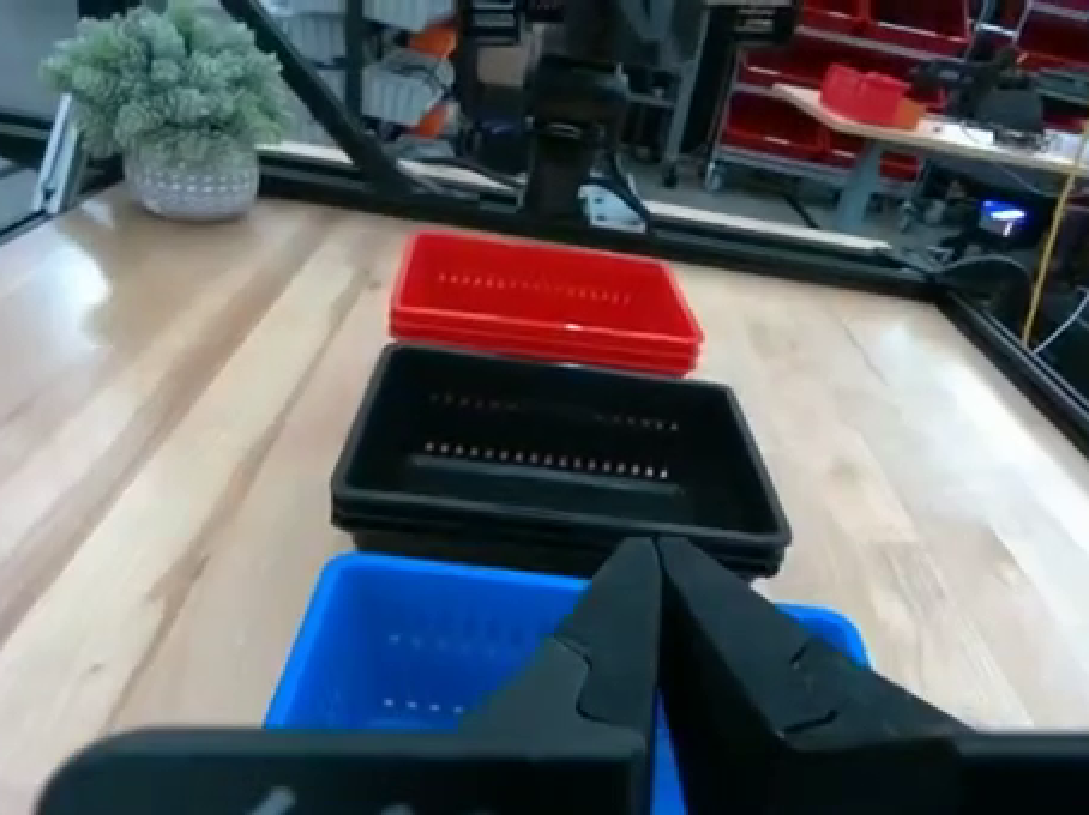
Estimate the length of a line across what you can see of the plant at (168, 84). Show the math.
Physical size ≈ 13.3 cm
Opposite edges: (76, 106), (277, 60)
Apparent size = √((277 - 76)² + (106 - 60)²) = 206 px
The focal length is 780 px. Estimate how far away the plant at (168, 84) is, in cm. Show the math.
Depth = focal length · physical size / apparent size = 780 · 13.3 / 206 = 50.4 cm
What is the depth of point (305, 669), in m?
0.19
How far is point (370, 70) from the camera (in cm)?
250.1
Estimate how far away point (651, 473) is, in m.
0.37
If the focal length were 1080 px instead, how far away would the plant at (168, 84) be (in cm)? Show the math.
Depth = focal length · physical size / apparent size = 1080 · 13.3 / 206 = 69.7 cm
